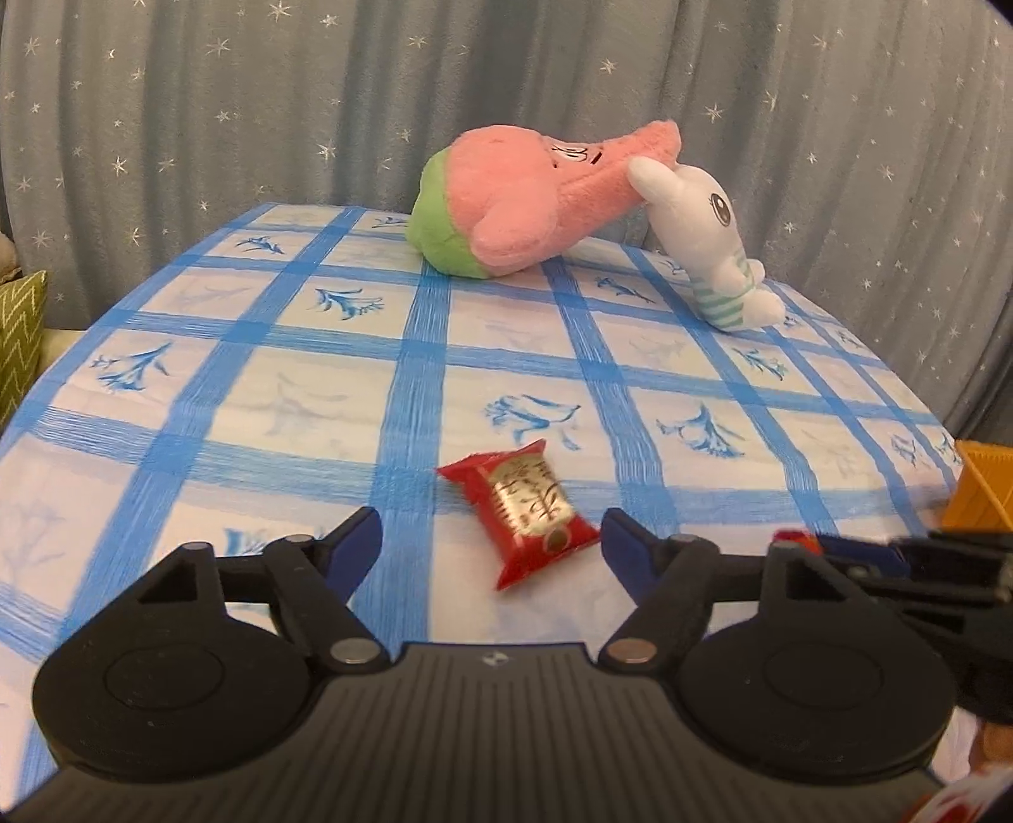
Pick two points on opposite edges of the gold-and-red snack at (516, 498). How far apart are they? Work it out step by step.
Actual size ≈ 5.2 cm
Opposite edges: (492, 451), (550, 564)
Apparent size = √((550 − 492)² + (564 − 451)²) = 127 px
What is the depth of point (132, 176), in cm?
47.6
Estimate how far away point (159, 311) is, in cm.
27.8
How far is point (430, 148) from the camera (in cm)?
55.0
